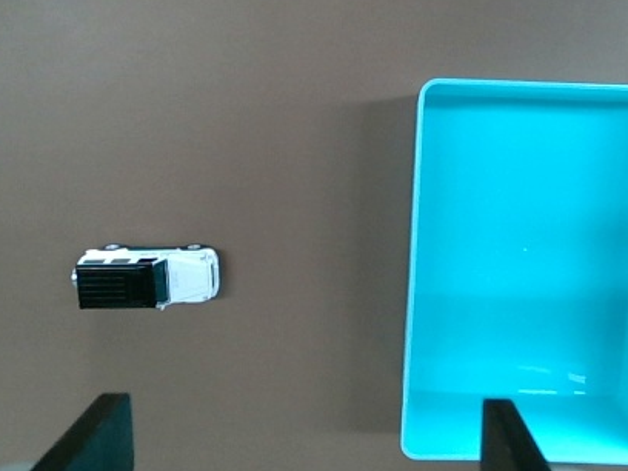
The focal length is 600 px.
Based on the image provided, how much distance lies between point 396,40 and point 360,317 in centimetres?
27.0

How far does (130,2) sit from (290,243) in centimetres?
27.0

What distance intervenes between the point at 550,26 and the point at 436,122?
136 mm

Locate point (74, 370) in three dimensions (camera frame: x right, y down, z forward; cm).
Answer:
(-24.3, 13.6, 63.2)

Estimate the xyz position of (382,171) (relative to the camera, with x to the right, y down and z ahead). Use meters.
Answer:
(0.066, -0.062, 0.564)

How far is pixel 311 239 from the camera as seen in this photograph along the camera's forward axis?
0.58 metres

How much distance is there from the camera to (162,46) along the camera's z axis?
1.806 feet

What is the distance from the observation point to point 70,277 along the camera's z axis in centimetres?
60.9

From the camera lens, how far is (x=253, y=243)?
23.21 inches

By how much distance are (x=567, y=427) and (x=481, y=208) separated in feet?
0.73

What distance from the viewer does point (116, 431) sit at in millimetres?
148

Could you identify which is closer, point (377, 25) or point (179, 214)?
point (377, 25)

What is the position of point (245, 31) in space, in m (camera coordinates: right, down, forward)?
(-0.063, -0.189, 0.542)

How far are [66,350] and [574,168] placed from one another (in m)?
0.54

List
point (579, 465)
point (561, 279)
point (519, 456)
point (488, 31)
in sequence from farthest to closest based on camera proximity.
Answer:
point (579, 465)
point (561, 279)
point (488, 31)
point (519, 456)

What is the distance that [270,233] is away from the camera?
1.923ft

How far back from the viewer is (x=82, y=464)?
0.13 m

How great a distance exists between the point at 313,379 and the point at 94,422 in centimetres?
49.4

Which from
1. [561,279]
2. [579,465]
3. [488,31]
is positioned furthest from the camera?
[579,465]

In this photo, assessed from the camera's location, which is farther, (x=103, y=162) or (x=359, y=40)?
(x=103, y=162)

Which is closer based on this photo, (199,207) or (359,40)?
(359,40)

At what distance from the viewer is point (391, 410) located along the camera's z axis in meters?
0.62

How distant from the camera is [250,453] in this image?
25.25 inches
